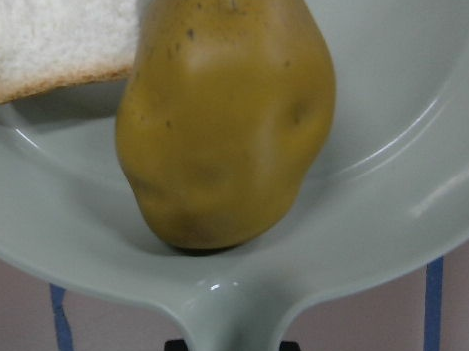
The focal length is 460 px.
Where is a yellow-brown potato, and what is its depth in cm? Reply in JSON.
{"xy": [227, 112], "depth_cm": 12.1}
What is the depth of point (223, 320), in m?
0.14
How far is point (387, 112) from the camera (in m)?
0.17
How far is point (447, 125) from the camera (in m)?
0.16
